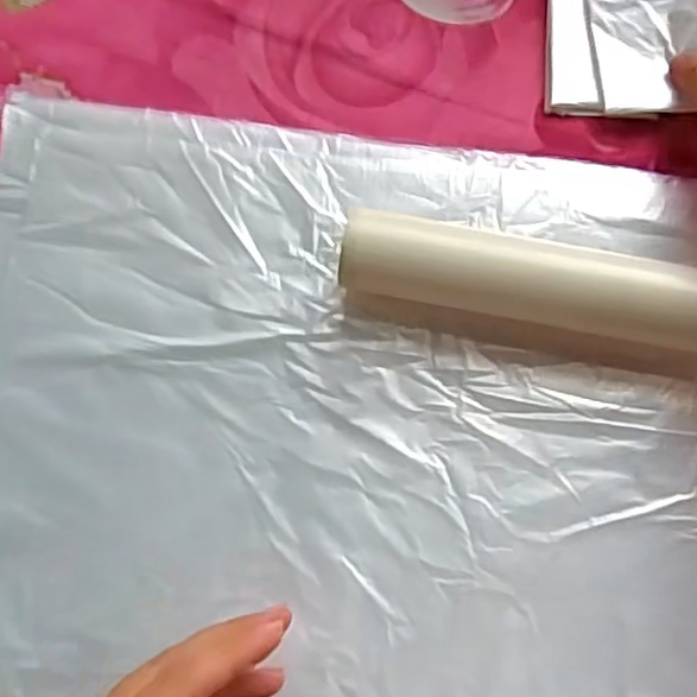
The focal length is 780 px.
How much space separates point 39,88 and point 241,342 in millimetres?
184

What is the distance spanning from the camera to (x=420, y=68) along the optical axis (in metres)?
0.42

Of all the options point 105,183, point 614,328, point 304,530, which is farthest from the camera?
point 105,183

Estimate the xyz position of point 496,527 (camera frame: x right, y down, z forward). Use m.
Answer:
(0.070, 0.082, 0.368)

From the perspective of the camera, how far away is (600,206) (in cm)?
38.6

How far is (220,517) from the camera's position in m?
0.39

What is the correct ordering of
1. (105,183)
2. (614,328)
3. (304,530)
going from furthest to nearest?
1. (105,183)
2. (304,530)
3. (614,328)

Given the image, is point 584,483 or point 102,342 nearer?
point 584,483

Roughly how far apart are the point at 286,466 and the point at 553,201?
0.19 m

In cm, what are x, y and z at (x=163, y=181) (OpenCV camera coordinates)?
(-9.6, -9.0, 42.2)

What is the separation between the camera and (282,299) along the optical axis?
15.73 inches

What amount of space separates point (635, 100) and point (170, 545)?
1.051 feet

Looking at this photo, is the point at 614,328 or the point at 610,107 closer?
the point at 614,328

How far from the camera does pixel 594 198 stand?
0.39 meters

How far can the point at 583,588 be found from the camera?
14.09 inches

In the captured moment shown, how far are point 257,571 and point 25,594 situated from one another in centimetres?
10.1

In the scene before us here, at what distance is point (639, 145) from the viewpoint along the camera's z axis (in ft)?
1.29

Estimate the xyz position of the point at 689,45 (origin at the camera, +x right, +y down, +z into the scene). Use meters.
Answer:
(0.184, -0.164, 0.384)

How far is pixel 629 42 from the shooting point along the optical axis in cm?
39.3

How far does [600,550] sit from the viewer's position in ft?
1.18

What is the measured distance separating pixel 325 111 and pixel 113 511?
0.23m

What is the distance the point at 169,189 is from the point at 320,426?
14.9 centimetres
